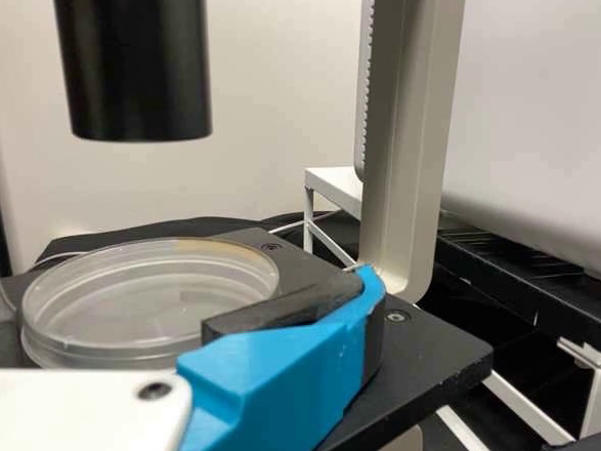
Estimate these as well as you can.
Between the spot at pixel [435, 344] and the black cylinder @ [137, 64], the one more in the foreground is the black cylinder @ [137, 64].
The photo places the spot at pixel [425, 167] at a depth of 9.2 inches.
Along the camera's viewing axis, the spot at pixel [326, 112] is 35.0 inches out.
From the viewpoint of this photo, the spot at pixel [148, 27] is 5.2 inches away.
The camera sees the spot at pixel [159, 79] at a depth of 5.5 inches.
In the depth comparison of the spot at pixel [302, 122] and the spot at pixel [384, 224], the closer one is the spot at pixel [384, 224].
